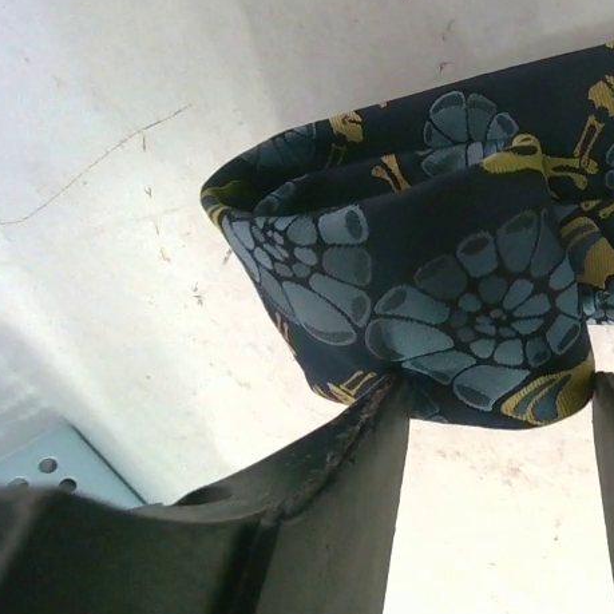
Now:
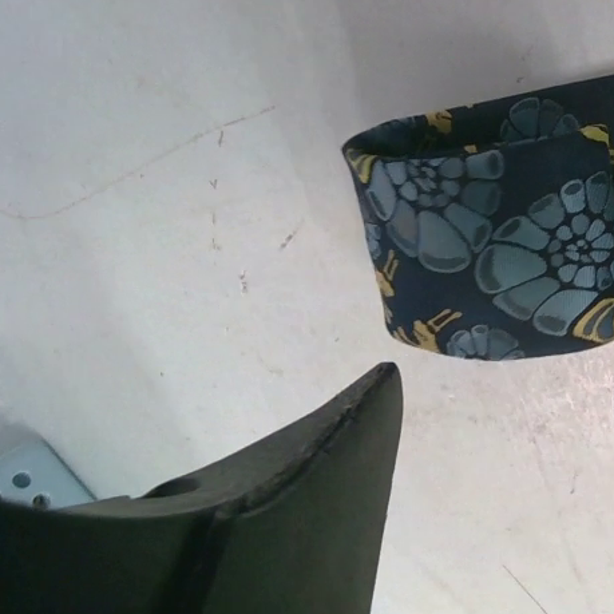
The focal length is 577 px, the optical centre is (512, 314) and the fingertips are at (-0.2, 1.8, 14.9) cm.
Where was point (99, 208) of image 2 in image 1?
[58, 214]
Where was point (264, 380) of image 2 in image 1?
[236, 392]
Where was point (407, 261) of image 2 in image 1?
[294, 326]
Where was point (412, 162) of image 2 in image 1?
[257, 223]
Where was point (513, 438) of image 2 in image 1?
[485, 477]
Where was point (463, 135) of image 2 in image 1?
[380, 142]
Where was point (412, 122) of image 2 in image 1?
[312, 131]
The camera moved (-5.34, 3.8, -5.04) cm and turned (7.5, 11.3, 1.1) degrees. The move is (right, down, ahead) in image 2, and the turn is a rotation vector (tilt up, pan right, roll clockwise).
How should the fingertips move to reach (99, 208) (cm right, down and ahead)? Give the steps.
Match in image 1: (58, 214)
Lens distortion: small
Without the rotation = (58, 214) rotated by (-7.5, -11.3, -1.1) degrees = (-155, 290)
Disparity in x = -155 - 99 = -254 px
Pixels from centre = -155 - 512 = -667 px
Depth = (focal length × move right - pixels from centre × move ahead) / disparity = (577 × (-5.34) - (-667) × (-5.04)) / (-254) = (-3081.18 - 3361.68) / (-254) = -6442.86 / (-254) = 25.4 cm
Right of the camera ≈ -18.4 cm
Down from the camera ≈ -4.7 cm
Offset = (right, down, depth) - fingertips = (-18.4, -4.7, 25.4) - (-0.2, 1.8, 14.9) = (-18.2, -6.5, 10.5) cm
Between the fingers? no
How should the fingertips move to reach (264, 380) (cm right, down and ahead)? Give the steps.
Match in image 1: (236, 392)
Lens distortion: small
Without the rotation = (236, 392) rotated by (-7.5, -11.3, -1.1) degrees = (70, 494)
Disparity in x = 70 - 264 = -194 px
Pixels from centre = 70 - 512 = -442 px
Depth = (focal length × move right - pixels from centre × move ahead) / disparity = (577 × (-5.34) - (-442) × (-5.04)) / (-194) = (-3081.18 - 2227.68) / (-194) = -5308.86 / (-194) = 27.4 cm
Right of the camera = (x - centre x) × depth / focal length = (264 - 512) × 27.4 / 577 = -11.8 cm
Down from the camera = (y - centre y) × depth / focal length = (380 - 314) × 27.4 / 577 = 3.1 cm
Offset = (right, down, depth) - fingertips = (-11.8, 3.1, 27.4) - (-0.2, 1.8, 14.9) = (-11.6, 1.3, 12.5) cm
Between the fingers? no
